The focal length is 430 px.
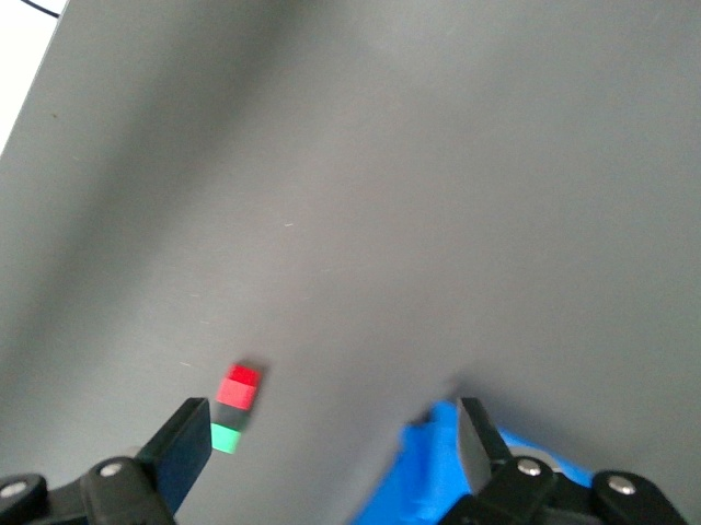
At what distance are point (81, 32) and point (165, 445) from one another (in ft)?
1.57

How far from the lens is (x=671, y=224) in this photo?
499mm

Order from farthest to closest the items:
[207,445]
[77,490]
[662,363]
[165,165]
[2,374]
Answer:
[662,363] → [2,374] → [165,165] → [207,445] → [77,490]

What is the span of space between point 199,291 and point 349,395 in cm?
23.0

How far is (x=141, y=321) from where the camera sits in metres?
0.52

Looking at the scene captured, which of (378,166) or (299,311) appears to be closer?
(378,166)

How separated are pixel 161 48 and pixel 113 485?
18.04 inches

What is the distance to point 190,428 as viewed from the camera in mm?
132

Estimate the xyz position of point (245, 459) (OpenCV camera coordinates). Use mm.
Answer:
(-146, 267, 574)

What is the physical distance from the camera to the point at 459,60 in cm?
44.6

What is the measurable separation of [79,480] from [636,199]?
0.57 meters

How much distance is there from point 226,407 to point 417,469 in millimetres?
254

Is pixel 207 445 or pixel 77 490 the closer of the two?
pixel 77 490

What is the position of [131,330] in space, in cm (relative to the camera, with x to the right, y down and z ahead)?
(-27.4, 8.3, 52.1)

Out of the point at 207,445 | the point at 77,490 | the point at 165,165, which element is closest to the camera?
the point at 77,490

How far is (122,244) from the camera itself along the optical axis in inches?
19.31

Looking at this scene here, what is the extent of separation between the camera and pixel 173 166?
46.8cm

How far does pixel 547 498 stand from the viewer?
0.310ft

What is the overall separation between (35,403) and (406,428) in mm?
479

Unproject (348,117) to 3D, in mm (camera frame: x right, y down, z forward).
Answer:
(-5, -159, 459)

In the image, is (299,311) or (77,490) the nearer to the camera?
(77,490)

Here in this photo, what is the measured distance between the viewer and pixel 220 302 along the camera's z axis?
0.51 m

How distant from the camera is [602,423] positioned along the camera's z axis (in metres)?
0.57
